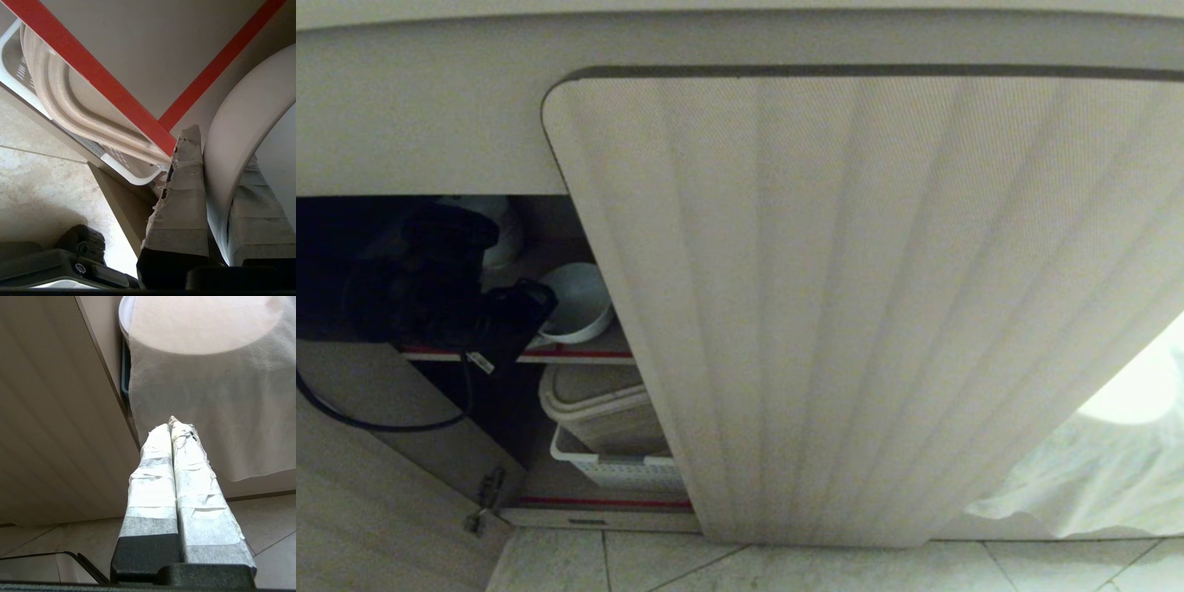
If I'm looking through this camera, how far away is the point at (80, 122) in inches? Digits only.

9

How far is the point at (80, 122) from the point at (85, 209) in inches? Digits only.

21

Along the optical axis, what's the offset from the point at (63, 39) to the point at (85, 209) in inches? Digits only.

24

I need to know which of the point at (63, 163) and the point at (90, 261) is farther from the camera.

point at (63, 163)

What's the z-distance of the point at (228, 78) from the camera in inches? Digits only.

6

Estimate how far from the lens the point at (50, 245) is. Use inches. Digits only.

28

